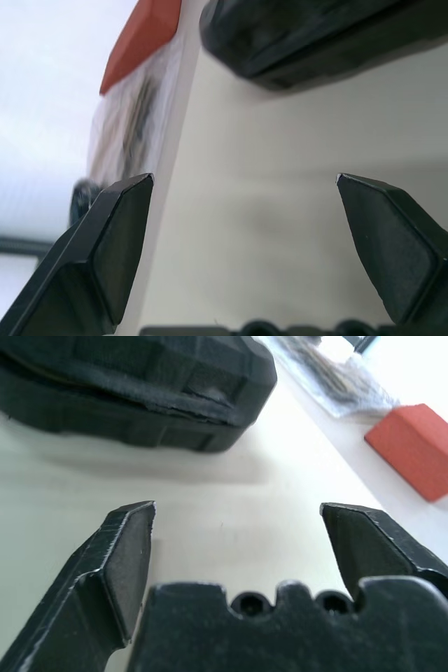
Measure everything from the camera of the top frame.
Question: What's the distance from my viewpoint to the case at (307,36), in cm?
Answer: 12.8

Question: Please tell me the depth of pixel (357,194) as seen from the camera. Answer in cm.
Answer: 8.8

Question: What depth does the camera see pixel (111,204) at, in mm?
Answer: 70

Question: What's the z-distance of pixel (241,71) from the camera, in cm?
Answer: 17.2

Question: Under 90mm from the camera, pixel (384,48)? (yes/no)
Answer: No.

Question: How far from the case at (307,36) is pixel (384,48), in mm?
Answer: 34

